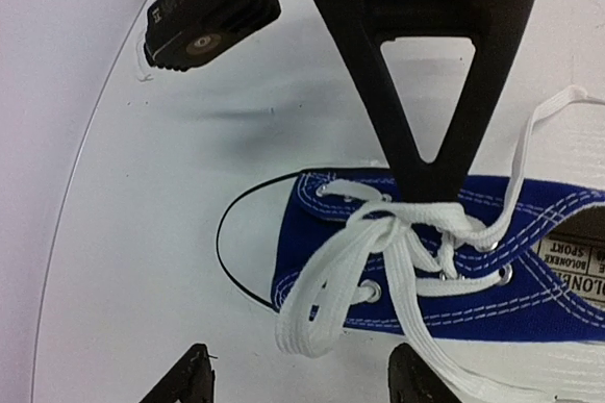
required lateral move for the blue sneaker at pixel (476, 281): right
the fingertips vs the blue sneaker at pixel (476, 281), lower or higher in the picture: lower
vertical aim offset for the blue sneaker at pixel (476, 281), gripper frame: up: 0.9 centimeters
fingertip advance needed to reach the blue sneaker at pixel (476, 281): 2.0 centimeters
